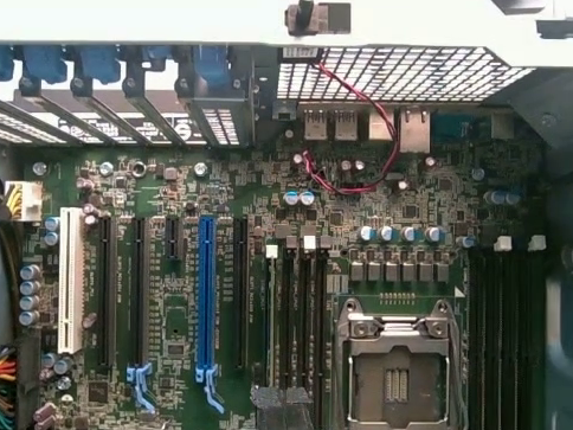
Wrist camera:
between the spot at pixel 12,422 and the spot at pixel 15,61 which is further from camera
It's the spot at pixel 12,422.
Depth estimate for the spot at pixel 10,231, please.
I'd say 267 millimeters.
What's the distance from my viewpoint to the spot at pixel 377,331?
Its depth is about 286 millimeters.
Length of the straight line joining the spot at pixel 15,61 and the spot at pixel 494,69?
Best guess: 197 millimeters.
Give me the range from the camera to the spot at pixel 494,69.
I'd say 208 millimeters.
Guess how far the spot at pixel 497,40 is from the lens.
149 millimeters from the camera.
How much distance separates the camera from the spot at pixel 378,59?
197 millimeters or so.
